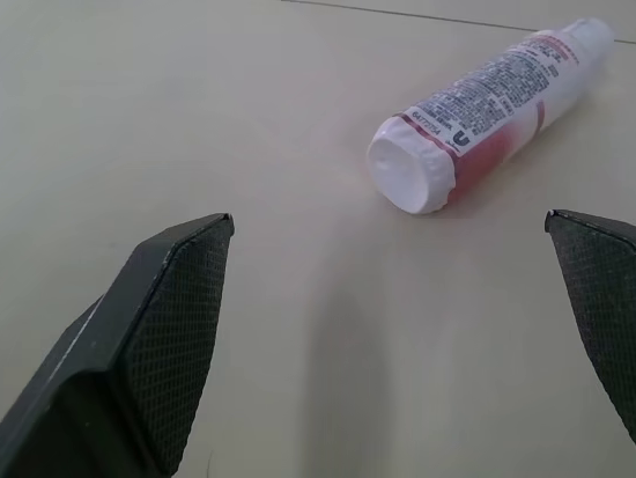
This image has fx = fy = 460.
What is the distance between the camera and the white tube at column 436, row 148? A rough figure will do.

16 cm

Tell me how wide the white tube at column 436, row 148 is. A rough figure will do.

4 cm

